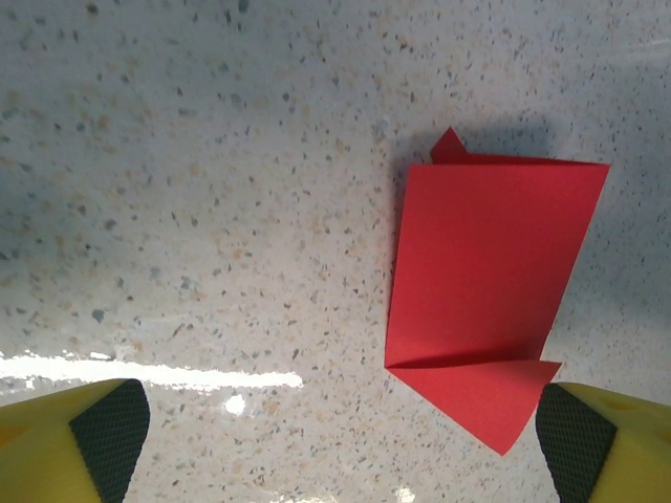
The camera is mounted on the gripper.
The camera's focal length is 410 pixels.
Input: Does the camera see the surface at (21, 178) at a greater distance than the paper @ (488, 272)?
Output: Nope.
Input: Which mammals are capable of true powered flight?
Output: Bats
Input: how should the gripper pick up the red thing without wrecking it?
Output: Pinch lightly at a raised fold.
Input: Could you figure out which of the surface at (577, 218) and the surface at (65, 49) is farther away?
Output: The surface at (577, 218).
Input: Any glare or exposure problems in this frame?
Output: Yes, there's a blown-out streak of glare at the lower left, and the upper left is rather dim.
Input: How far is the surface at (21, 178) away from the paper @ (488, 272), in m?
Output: 0.177 m.
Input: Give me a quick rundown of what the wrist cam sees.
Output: A folded red piece that looks like paper lies on a pale speckled surface, right of center. Two gripper fingertips, yellow with dark textured pads, show at the bottom corners. The rest of the surface looks clear apart from some bright reflections.
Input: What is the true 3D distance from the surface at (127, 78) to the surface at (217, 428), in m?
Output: 0.125 m.
